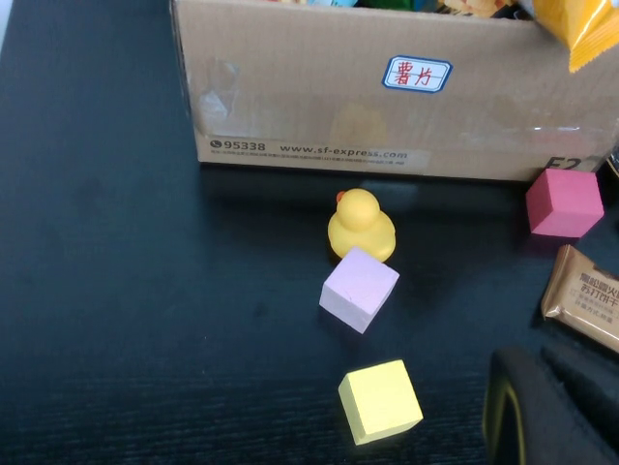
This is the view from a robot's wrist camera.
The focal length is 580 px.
From the viewpoint of someone standing in front of the camera but facing away from the lens, on which side, right or left, does the duck sit relative to the pink block at (564, 202)?

left

Picture this frame reflected across its vertical center line. On which side of the duck, left or right, does the pink block at (564, 202) land?

left

